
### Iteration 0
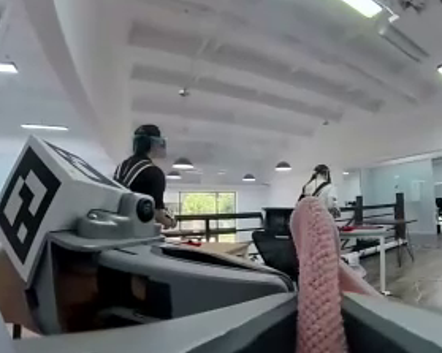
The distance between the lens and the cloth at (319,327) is 0.07 m.
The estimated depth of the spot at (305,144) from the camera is 5.54 m.
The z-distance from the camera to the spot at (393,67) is 3.12 m.

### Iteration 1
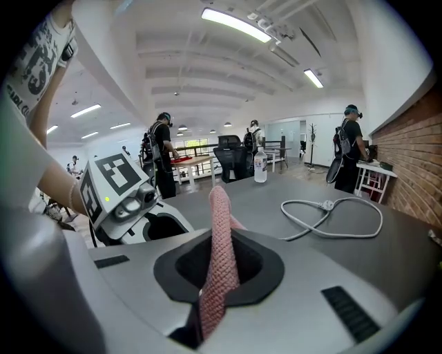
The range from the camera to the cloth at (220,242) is 0.08 m.
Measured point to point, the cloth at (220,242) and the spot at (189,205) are 0.37 m apart.

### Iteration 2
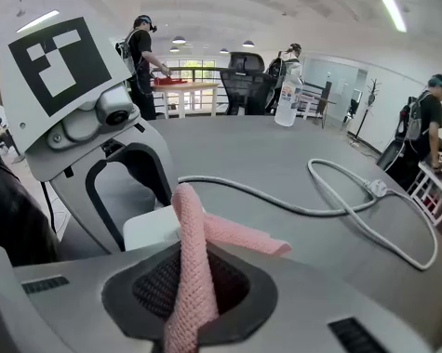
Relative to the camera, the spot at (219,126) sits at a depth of 0.42 m.

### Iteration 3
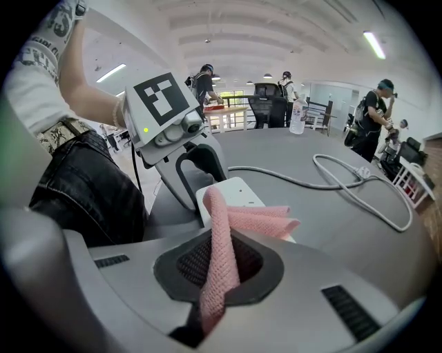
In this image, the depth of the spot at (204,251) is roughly 0.07 m.
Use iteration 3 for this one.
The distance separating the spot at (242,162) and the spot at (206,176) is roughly 0.11 m.
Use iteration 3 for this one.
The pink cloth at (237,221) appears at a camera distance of 0.12 m.
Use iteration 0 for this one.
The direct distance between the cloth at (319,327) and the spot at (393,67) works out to 4.59 m.
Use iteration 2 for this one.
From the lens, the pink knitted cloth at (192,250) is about 0.08 m away.
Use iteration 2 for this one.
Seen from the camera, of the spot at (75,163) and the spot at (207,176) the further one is the spot at (207,176).
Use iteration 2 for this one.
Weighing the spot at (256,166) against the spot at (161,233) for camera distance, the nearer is the spot at (161,233).
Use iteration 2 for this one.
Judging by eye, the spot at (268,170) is 0.27 m from the camera.
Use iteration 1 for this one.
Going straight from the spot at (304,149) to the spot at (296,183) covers 5.56 m.
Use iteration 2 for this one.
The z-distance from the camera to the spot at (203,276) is 0.07 m.
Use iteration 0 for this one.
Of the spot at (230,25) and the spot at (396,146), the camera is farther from the spot at (396,146).
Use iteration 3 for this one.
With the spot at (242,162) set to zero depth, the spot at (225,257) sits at -0.22 m.
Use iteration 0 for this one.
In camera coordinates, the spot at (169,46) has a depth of 3.59 m.
